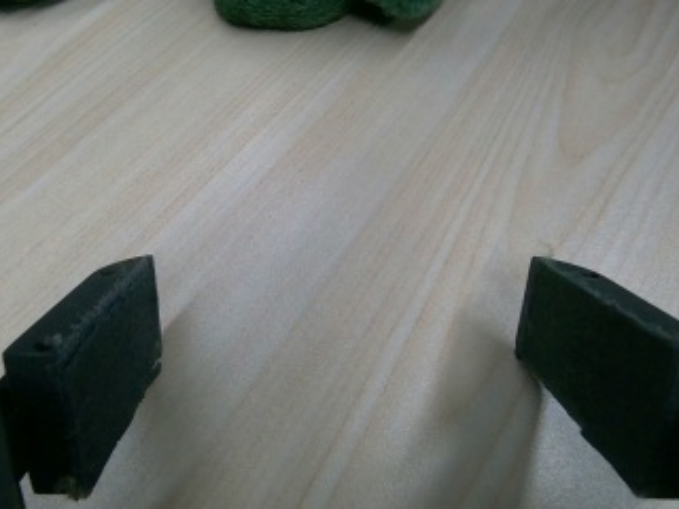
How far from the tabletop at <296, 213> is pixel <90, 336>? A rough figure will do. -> 67 mm
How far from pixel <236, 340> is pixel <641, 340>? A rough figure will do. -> 75 mm
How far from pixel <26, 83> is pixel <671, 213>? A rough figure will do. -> 191 mm
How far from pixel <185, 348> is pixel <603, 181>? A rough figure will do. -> 119 mm
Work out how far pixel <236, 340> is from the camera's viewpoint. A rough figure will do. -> 104 mm
